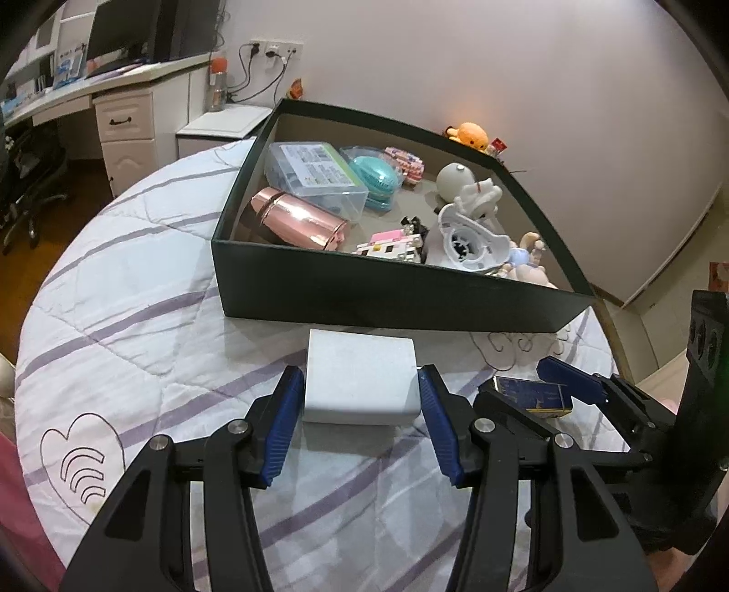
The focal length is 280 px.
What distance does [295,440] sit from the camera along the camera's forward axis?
114mm

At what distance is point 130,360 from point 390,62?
4.384 feet

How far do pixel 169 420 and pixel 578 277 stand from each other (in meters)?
0.312

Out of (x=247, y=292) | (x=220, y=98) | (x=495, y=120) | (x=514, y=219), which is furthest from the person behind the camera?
(x=495, y=120)

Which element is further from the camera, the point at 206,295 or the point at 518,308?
the point at 518,308

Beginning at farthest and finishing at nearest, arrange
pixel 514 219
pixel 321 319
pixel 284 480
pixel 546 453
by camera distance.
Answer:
pixel 514 219, pixel 321 319, pixel 284 480, pixel 546 453

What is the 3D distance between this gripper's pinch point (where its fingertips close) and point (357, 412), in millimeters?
27

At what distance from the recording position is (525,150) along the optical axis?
1.146m

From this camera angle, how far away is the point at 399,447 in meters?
0.125

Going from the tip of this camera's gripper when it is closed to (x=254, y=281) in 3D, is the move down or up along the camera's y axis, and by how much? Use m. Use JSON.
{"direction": "up", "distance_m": 0.043}

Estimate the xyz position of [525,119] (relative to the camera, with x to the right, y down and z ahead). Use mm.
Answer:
(843, -910, 1010)

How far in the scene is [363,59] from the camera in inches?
34.55

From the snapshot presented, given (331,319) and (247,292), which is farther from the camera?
(331,319)

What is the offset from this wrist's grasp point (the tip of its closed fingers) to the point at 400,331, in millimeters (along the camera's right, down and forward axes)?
(26, -16, 38)

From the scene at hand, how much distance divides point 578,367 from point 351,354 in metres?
0.229

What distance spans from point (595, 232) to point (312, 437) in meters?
2.315

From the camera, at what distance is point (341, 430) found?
123mm

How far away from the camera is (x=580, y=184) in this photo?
1.223 meters

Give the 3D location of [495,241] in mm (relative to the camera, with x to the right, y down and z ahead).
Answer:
(94, -40, 172)

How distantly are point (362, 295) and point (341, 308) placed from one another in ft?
0.046

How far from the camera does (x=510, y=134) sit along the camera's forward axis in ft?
3.585

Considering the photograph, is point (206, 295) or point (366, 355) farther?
point (206, 295)

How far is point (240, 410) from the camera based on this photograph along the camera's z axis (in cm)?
11.4

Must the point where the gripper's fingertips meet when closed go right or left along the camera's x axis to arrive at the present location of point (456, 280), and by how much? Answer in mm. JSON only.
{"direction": "right", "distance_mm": 49}

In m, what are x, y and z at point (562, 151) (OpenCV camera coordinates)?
(1.145, -0.831, 1.098)

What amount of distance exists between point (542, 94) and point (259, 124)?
1361mm

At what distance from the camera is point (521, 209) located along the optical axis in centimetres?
27.1
